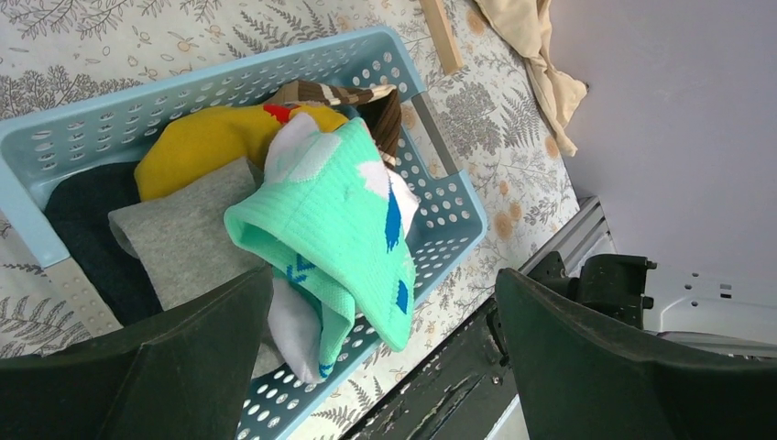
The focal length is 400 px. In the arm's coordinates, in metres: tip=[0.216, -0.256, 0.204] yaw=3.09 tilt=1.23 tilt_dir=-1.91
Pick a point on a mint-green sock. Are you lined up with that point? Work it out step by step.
Mint-green sock: at (316, 222)
Spot straight below the gripper: (226, 300)
Error right in the picture ≈ 0.002 m
Error up in the picture ≈ 0.033 m
Picture right, in the arm's axes = (cos(yaw), sin(yaw)) = (cos(3.09), sin(3.09)) = (-0.999, 0.052)
Picture up, in the arm's axes = (-sin(yaw), cos(yaw)) = (-0.052, -0.999)
Move = error right · picture right + error up · picture up = 0.002 · (-0.999, 0.052) + 0.033 · (-0.052, -0.999) = (-0.004, -0.033) m
New position = tip + move = (0.216, -0.256) + (-0.004, -0.033) = (0.212, -0.289) m
Distance to move = √((-0.004)² + (-0.033)²) = 0.033 m
Lined up (within 0.02 m)? 0.033 ≥ 0.02, so no
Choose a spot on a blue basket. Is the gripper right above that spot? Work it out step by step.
Blue basket: at (90, 133)
Spot straight below the gripper: (226, 300)
Error right in the picture ≈ -0.099 m
Error up in the picture ≈ 0.083 m
Picture right, in the arm's axes = (cos(yaw), sin(yaw)) = (cos(3.09), sin(3.09)) = (-0.999, 0.052)
Picture up, in the arm's axes = (-sin(yaw), cos(yaw)) = (-0.052, -0.999)
Move = error right · picture right + error up · picture up = -0.099 · (-0.999, 0.052) + 0.083 · (-0.052, -0.999) = (0.095, -0.088) m
New position = tip + move = (0.216, -0.256) + (0.095, -0.088) = (0.311, -0.344) m
Distance to move = √(0.095² + (-0.088)²) = 0.129 m
Lined up (within 0.02 m)? 0.129 ≥ 0.02, so no
